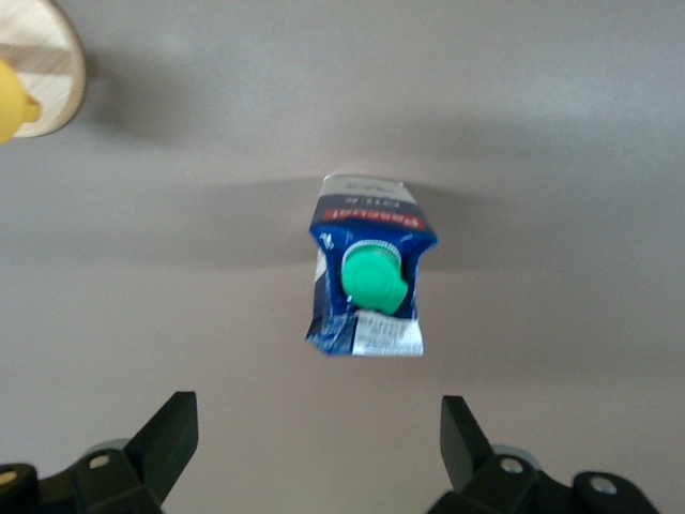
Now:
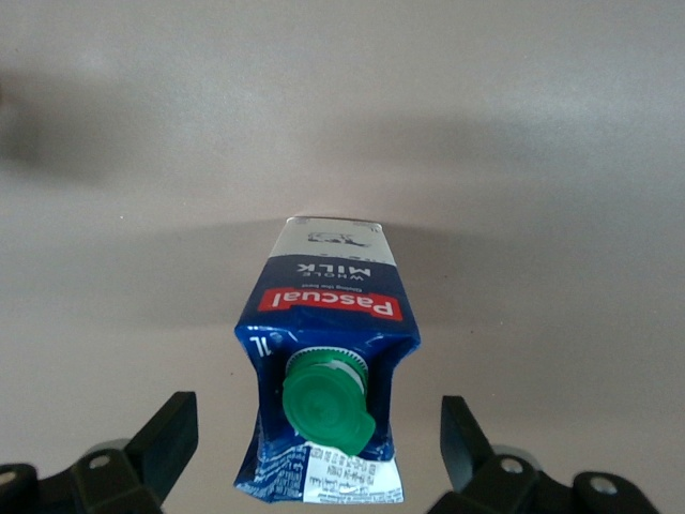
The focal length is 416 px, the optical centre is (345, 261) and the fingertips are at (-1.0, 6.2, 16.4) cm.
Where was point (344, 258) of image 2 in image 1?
[378, 197]
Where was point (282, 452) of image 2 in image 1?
[339, 317]
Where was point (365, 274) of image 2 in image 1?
[395, 206]
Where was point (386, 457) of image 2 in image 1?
[413, 318]
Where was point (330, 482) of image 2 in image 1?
[372, 339]
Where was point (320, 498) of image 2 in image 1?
[364, 351]
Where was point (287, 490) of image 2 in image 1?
[341, 347]
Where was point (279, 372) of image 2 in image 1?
[339, 260]
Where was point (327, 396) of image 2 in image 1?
[373, 272]
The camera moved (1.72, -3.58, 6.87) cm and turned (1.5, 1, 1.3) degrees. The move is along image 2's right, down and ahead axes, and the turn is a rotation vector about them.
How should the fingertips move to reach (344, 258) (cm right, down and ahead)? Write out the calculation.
Same point in image 1: (378, 197)
Lens distortion: small
Corrected for the turn = (378, 197) rotated by (-1.5, -1, -1.3) degrees = (369, 208)
Shift in y = 208 - 258 = -50 px
Pixels from centre = 208 - 261 = -53 px
Depth = (focal length · move down - pixels from centre · move ahead) / shift = (416 · (-3.58) - (-53) · 6.87) / (-50) = (-1489.28 - (-364.11)) / (-50) = -1125.17 / (-50) = 22.5 cm
Right of the camera = (x - centre x) · depth / focal length = (344 - 345) · 22.5 / 416 = -0.1 cm
Down from the camera = (y - centre y) · depth / focal length = (258 - 261) · 22.5 / 416 = -0.2 cm
From the fingertips = (right, down, depth) - fingertips = (-0.1, -0.2, 22.5) - (-1.0, 6.2, 16.4) = (0.9, -6.4, 6.1) cm
Between the fingers? no
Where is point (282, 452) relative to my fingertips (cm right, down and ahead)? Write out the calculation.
Same point in image 1: (339, 317)
Lens distortion: small
Corrected for the turn = (339, 317) rotated by (-1.5, -1, -1.3) degrees = (333, 328)
Shift in y = 328 - 452 = -124 px
Pixels from centre = 328 - 261 = 67 px
Depth = (focal length · move down - pixels from centre · move ahead) / shift = (416 · (-3.58) - 67 · 6.87) / (-124) = (-1489.28 - 460.29) / (-124) = -1949.57 / (-124) = 15.7 cm
Right of the camera = (x - centre x) · depth / focal length = (282 - 345) · 15.7 / 416 = -2.4 cm
Down from the camera = (y - centre y) · depth / focal length = (452 - 261) · 15.7 / 416 = 7.2 cm
From the fingertips = (right, down, depth) - fingertips = (-2.4, 7.2, 15.7) - (-1.0, 6.2, 16.4) = (-1.4, 1.0, -0.7) cm
Between the fingers? yes
